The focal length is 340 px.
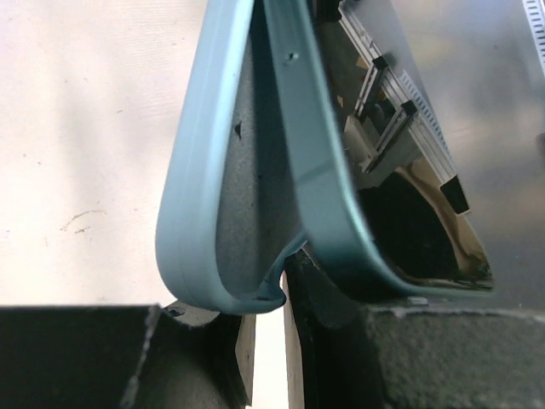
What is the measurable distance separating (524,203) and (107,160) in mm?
595

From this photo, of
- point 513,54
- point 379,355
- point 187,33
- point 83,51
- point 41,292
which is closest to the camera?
point 379,355

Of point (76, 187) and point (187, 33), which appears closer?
point (76, 187)

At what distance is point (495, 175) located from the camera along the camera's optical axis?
0.505 meters

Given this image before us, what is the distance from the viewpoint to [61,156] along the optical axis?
1.207ft

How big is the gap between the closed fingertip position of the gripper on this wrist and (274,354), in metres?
0.289

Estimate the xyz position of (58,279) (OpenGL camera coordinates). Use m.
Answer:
(-0.229, -0.076, -0.352)

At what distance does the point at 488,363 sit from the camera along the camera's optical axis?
3.1 centimetres

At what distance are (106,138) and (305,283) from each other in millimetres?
364

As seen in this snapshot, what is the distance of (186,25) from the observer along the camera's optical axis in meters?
0.423

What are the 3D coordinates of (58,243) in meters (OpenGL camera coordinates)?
(-0.231, -0.038, -0.357)

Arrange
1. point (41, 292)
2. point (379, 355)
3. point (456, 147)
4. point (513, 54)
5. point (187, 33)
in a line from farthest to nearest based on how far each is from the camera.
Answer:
point (513, 54) → point (456, 147) → point (187, 33) → point (41, 292) → point (379, 355)

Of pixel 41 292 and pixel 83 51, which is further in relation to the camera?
pixel 83 51

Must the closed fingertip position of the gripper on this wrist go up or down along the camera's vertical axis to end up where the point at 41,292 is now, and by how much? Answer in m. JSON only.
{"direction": "down", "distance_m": 0.071}

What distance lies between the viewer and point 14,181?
0.354 m

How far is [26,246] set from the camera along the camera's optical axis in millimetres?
350

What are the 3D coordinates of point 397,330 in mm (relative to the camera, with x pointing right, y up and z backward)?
(12, -12, -32)

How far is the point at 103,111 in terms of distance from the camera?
1.260 ft

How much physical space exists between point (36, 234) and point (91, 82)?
0.599 feet

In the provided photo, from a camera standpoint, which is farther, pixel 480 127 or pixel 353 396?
pixel 480 127

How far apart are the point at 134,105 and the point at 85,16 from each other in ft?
0.399

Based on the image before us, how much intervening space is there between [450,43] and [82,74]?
52.4cm

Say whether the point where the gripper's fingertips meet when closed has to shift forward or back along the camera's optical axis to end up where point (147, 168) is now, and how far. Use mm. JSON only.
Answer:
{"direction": "forward", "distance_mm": 238}

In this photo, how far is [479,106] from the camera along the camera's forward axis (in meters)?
0.513

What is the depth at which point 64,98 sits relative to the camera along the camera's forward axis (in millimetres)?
376

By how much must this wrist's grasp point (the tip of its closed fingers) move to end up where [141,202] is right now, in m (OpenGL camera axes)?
(-0.150, 0.024, -0.232)

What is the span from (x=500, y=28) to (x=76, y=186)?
66.9cm
